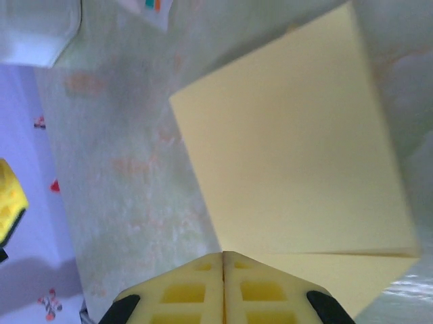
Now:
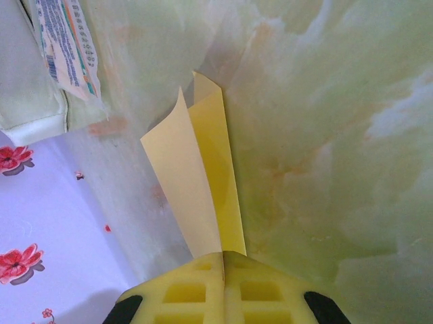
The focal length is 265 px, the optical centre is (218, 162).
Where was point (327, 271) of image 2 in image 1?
[410, 145]
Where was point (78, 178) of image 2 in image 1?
[35, 126]
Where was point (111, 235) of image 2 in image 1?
[58, 196]
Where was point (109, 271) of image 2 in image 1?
[41, 232]
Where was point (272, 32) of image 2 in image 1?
out of view
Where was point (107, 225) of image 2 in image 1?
[55, 183]
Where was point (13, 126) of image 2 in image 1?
[11, 27]
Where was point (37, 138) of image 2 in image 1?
[18, 59]
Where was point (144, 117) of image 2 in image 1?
[224, 27]
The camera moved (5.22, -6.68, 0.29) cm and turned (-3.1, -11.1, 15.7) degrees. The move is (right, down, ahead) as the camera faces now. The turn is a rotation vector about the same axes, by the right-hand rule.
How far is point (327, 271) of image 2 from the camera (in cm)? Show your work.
In image 1: (410, 145)
Lens distortion: small
With the camera's turn undone = (410, 145) rotated by (3.1, 11.1, -15.7) degrees = (487, 57)
Parallax in y = 57 − 271 = -214 px
Pixels from centre = 57 − 162 = -105 px
Depth = (focal length × move down − pixels from centre × move ahead) / parallax = (265 × (-6.68) − (-105) × 0.29) / (-214) = (-1770.2 − (-30.45)) / (-214) = -1739.75 / (-214) = 8.1 cm
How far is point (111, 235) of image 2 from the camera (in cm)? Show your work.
In image 1: (58, 196)
Lens distortion: small
With the camera's turn undone = (58, 196) rotated by (3.1, 11.1, -15.7) degrees = (133, 211)
Parallax in y = 211 − 235 = -24 px
Pixels from centre = 211 − 162 = 49 px
Depth = (focal length × move down − pixels from centre × move ahead) / parallax = (265 × (-6.68) − 49 × 0.29) / (-24) = (-1770.2 − 14.21) / (-24) = -1784.41 / (-24) = 74.4 cm
